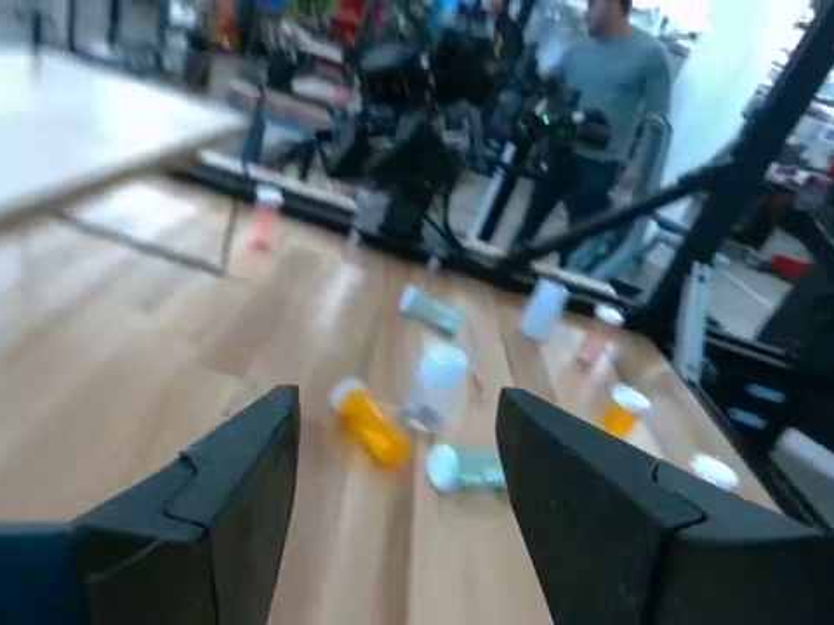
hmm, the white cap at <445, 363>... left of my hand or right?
right
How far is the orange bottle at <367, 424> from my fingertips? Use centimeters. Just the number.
27.9
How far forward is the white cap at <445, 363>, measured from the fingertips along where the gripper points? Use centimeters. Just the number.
26.8
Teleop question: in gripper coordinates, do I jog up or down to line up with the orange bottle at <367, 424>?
down
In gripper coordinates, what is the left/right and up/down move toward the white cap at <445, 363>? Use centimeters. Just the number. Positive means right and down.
[5.1, 11.2]
